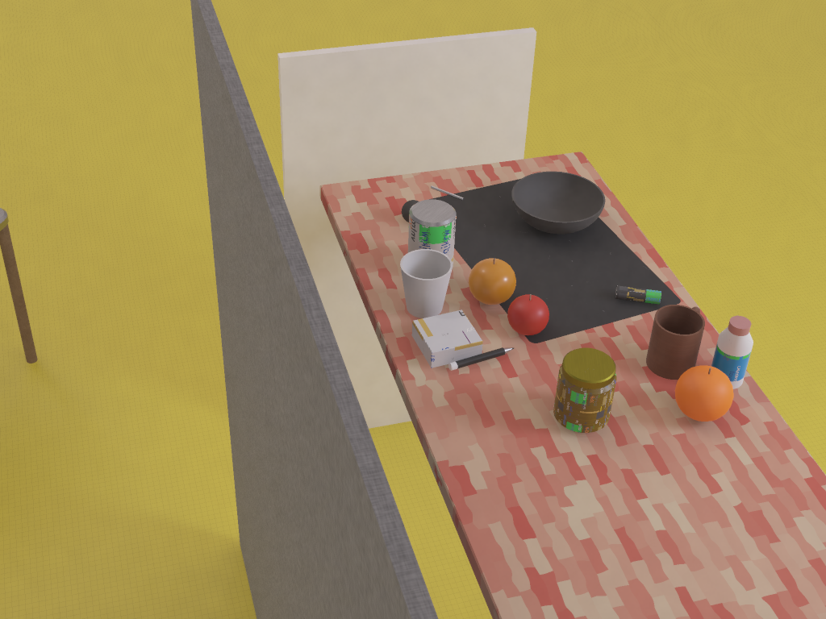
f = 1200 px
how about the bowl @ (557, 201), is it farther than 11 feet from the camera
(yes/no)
no

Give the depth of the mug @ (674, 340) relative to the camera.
5.6 feet

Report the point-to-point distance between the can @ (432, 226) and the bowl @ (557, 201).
1.1 feet

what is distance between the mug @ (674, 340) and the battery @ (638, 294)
0.6 feet

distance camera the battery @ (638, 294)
6.2 feet

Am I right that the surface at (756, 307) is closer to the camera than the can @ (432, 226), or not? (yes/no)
no

